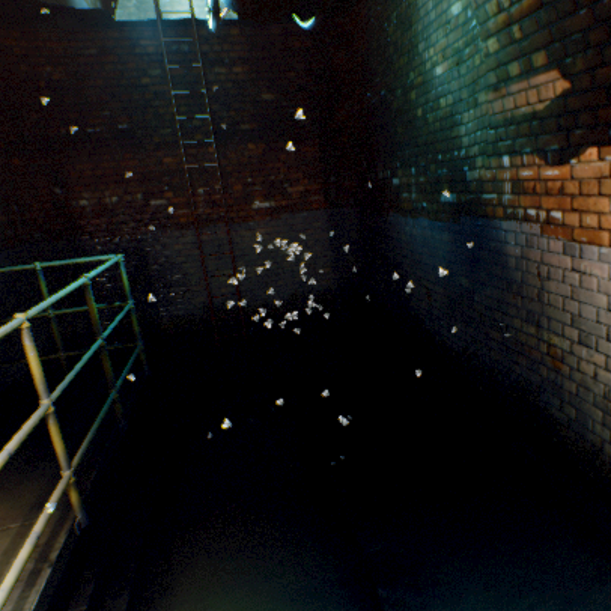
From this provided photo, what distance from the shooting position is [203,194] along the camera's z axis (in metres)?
7.36

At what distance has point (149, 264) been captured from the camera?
7.47 metres

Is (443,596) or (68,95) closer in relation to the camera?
(443,596)

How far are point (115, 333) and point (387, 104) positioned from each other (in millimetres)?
5092

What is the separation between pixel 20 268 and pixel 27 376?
148 cm

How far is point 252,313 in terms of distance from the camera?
787cm

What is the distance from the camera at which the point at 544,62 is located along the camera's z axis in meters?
2.67

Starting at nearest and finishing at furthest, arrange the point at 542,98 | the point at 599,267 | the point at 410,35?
1. the point at 599,267
2. the point at 542,98
3. the point at 410,35

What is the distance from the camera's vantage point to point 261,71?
7.09 metres

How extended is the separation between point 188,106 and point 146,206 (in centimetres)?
153

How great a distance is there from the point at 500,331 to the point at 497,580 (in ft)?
6.07

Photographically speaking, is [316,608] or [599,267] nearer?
[599,267]

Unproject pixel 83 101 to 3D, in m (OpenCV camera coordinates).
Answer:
(-2.89, -2.70, 6.88)

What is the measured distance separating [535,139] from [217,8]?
201 centimetres

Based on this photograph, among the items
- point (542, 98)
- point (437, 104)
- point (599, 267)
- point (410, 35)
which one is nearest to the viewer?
point (599, 267)

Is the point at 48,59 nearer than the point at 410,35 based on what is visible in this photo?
No

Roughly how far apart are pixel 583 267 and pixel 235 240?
5.58 m

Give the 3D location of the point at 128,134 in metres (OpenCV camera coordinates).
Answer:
(-2.38, -2.34, 7.05)

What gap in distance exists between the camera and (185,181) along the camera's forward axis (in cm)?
728

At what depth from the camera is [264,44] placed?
7.02 metres

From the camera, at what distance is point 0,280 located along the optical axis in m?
5.78

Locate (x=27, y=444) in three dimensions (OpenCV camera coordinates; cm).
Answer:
(-216, 111, 406)

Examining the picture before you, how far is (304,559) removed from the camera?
3.68m
